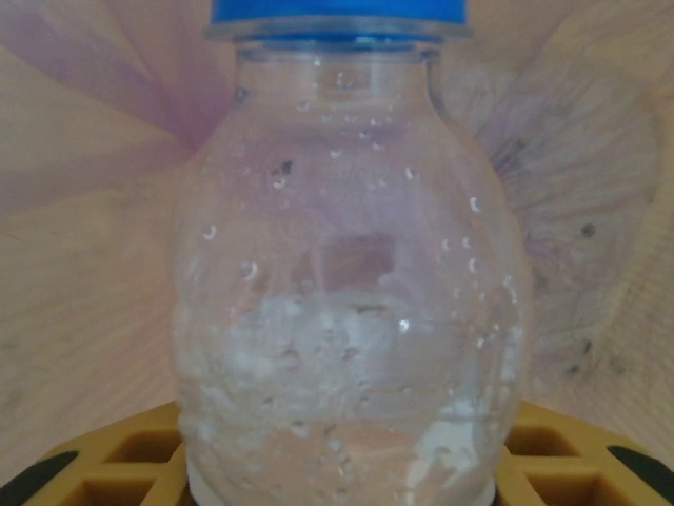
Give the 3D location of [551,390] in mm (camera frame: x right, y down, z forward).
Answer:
(127, 82, 237)

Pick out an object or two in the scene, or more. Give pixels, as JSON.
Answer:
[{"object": "blue cap", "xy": [339, 13]}]

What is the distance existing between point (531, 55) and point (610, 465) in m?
0.205

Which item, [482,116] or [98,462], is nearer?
[98,462]

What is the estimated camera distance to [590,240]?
219 mm

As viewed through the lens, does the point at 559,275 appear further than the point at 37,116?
No

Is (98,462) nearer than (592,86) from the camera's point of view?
Yes

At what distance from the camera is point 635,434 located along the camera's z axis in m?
0.202

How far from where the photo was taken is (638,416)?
0.669ft

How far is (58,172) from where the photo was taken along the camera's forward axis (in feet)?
0.855

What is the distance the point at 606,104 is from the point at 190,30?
8.84 inches

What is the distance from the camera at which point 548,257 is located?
224 mm

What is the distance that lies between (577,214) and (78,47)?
11.80 inches

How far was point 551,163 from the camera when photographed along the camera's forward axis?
0.702ft

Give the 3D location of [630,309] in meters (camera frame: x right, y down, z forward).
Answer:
(0.161, 0.032, 0.220)

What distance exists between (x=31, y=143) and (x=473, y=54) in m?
0.268

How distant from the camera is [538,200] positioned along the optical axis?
0.218m

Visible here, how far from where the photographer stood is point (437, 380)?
0.203ft
